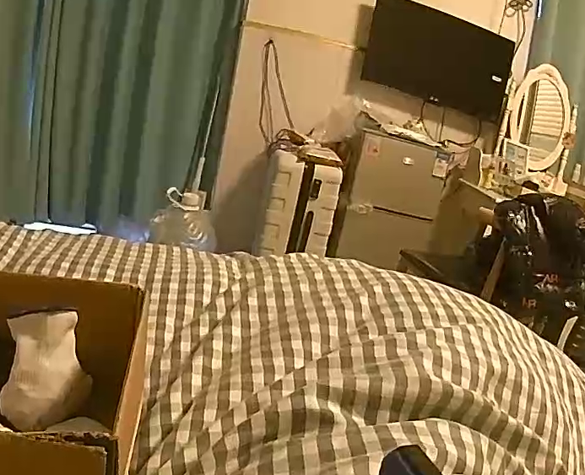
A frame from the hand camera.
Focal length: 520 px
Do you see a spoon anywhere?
No
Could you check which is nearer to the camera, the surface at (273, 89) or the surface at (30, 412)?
The surface at (30, 412)
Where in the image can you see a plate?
No plate in view
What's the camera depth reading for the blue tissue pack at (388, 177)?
Not in view
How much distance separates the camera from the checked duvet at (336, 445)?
Approximately 0.30 m
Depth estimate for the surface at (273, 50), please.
Approximately 2.32 m
